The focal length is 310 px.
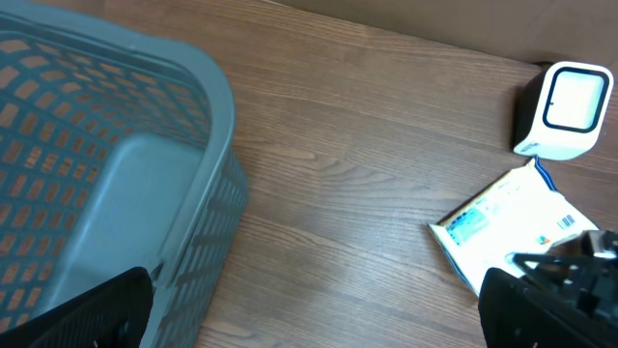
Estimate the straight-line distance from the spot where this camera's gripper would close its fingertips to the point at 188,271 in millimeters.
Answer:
237

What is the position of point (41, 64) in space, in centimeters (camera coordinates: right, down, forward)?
(-28.9, -11.9, 33.4)

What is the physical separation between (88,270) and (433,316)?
0.517 m

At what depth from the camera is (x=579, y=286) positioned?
372 millimetres

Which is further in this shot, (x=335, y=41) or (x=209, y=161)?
(x=335, y=41)

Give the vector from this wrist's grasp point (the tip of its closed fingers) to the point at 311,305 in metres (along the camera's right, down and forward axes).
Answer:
(0.003, 0.161, 0.369)

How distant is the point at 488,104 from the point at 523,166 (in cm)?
11.5

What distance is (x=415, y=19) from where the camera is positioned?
1.735 ft

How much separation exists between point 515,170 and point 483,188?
0.184 feet

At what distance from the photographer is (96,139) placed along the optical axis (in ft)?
1.491

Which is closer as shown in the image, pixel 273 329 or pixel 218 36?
pixel 273 329

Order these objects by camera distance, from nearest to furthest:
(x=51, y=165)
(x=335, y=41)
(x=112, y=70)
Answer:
(x=112, y=70) < (x=51, y=165) < (x=335, y=41)

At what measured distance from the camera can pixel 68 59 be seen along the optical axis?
1.022 ft

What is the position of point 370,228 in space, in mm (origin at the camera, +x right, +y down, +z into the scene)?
(93, 83, 485)

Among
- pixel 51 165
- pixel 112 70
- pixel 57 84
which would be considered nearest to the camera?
pixel 112 70

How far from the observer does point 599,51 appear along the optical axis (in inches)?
18.62

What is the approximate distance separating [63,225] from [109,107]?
18.7 cm

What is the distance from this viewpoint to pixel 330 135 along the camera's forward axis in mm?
521

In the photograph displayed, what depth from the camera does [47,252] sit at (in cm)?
43.1

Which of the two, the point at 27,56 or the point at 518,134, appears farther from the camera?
the point at 518,134

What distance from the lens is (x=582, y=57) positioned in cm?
49.2

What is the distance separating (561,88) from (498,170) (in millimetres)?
140

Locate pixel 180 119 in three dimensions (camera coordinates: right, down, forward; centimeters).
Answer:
(-15.8, -6.7, 37.9)

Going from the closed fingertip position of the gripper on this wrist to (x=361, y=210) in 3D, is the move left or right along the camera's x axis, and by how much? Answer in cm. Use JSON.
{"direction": "right", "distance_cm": 8.1}

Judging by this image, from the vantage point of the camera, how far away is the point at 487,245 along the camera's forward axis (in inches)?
18.04

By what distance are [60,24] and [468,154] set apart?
21.02 inches

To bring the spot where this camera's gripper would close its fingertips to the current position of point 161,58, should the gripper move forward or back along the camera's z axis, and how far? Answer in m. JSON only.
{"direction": "forward", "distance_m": 0.154}
